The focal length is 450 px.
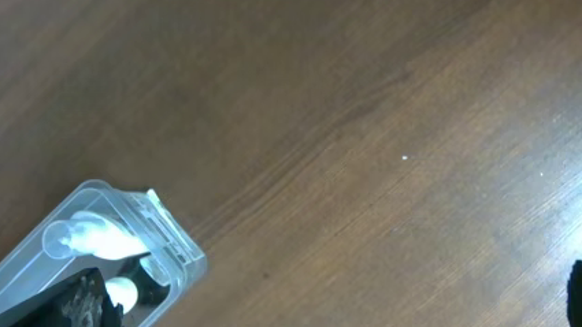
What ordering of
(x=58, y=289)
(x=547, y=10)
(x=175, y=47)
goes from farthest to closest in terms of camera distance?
(x=175, y=47) > (x=547, y=10) > (x=58, y=289)

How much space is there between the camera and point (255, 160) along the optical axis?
0.482 metres

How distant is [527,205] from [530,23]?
0.607 ft

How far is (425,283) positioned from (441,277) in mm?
18

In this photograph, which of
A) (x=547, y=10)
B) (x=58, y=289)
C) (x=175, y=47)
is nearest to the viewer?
(x=58, y=289)

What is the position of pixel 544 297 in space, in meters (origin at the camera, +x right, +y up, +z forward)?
(0.246, -0.130, 0.424)

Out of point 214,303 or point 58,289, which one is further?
point 214,303

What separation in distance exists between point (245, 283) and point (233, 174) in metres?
0.116

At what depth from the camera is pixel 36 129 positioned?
535 millimetres

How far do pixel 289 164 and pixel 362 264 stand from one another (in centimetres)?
12.7

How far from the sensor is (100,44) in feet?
1.712

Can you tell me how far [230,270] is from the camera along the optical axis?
1.592 feet

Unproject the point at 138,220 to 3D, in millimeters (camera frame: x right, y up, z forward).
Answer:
(-138, -52, 421)

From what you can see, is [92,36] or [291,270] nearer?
[291,270]

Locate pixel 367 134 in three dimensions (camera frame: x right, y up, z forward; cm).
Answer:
(8.0, 3.0, 45.9)

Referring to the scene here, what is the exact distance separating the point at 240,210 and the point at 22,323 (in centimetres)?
41.2

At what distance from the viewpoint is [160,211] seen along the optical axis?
1.616 ft

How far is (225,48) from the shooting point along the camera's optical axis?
0.492 metres

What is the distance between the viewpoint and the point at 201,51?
49.7cm

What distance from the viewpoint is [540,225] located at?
425mm

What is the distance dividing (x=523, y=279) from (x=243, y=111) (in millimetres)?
333

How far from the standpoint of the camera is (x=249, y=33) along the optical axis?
487 millimetres
